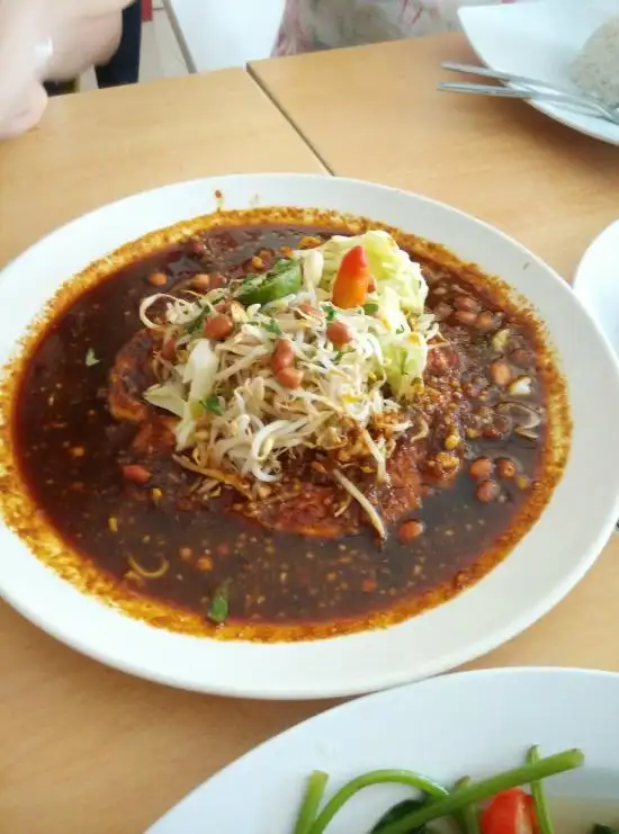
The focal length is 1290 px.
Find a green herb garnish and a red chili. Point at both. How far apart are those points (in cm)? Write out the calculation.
Green herb garnish: pixel (270, 284), depth ≈ 54.7 cm
Red chili: pixel (351, 279), depth ≈ 54.4 cm
Gap in the image plane ≈ 3.4 cm
Depth gap = 54.7 − 54.4 = 0.3 cm
Straight-line distance = √(gap in the image plane² + depth gap²) = √(3.4² + 0.3²) = 3.4 cm
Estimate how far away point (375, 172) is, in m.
0.693
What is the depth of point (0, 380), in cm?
54.4
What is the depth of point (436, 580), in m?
0.483
